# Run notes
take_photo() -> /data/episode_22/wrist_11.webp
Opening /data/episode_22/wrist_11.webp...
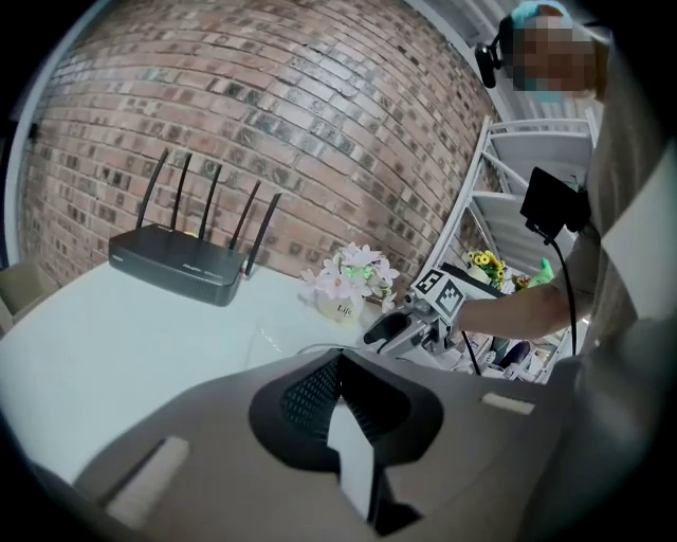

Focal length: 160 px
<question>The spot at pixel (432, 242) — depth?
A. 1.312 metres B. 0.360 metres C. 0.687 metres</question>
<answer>C. 0.687 metres</answer>
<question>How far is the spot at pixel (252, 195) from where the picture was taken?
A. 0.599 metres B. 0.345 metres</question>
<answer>B. 0.345 metres</answer>
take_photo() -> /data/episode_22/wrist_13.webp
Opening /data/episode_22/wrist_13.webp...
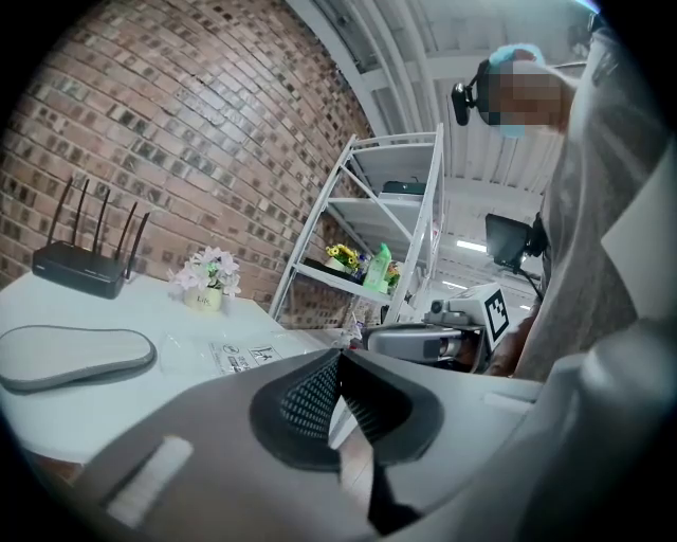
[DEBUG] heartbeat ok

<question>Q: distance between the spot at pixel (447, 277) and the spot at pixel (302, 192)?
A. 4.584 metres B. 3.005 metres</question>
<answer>A. 4.584 metres</answer>
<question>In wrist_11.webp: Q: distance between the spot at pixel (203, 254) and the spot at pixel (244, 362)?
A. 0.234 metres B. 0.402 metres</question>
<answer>A. 0.234 metres</answer>
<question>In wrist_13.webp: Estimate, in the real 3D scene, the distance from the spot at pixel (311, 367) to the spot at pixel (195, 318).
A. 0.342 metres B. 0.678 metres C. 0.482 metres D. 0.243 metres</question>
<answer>C. 0.482 metres</answer>
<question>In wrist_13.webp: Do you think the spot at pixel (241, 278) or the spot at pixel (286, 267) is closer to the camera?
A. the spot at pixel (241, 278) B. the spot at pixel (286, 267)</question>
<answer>A. the spot at pixel (241, 278)</answer>
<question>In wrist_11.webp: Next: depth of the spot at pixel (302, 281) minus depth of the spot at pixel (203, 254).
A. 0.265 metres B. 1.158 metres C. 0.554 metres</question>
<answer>A. 0.265 metres</answer>
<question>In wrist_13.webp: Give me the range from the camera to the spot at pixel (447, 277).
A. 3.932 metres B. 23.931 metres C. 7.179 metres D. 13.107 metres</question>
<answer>A. 3.932 metres</answer>
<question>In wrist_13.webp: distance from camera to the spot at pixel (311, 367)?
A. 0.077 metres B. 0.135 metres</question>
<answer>A. 0.077 metres</answer>
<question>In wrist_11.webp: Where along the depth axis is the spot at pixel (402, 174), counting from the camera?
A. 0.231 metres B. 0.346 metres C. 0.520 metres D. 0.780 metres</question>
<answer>C. 0.520 metres</answer>
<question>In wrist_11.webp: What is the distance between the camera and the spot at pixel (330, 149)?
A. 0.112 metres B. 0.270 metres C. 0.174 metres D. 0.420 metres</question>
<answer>D. 0.420 metres</answer>
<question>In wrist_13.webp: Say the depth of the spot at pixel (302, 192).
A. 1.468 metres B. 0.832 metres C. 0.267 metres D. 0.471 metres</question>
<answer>B. 0.832 metres</answer>
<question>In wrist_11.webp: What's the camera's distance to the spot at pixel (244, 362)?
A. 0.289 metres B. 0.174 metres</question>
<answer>B. 0.174 metres</answer>
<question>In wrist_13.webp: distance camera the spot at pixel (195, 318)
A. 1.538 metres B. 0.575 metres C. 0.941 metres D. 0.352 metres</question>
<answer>D. 0.352 metres</answer>
